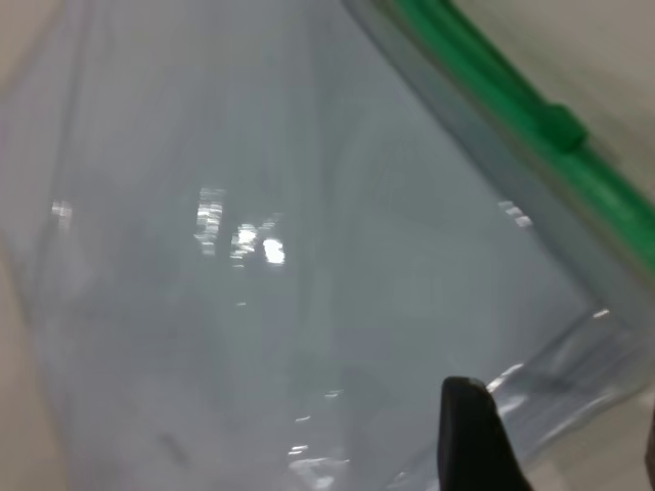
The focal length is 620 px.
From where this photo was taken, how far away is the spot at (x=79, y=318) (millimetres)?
292 millimetres
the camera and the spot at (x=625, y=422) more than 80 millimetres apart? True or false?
True
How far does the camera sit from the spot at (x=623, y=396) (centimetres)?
16.4 centimetres
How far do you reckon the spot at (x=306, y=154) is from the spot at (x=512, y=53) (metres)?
0.078 metres
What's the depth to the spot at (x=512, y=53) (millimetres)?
193 millimetres
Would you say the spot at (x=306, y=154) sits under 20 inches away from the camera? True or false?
True
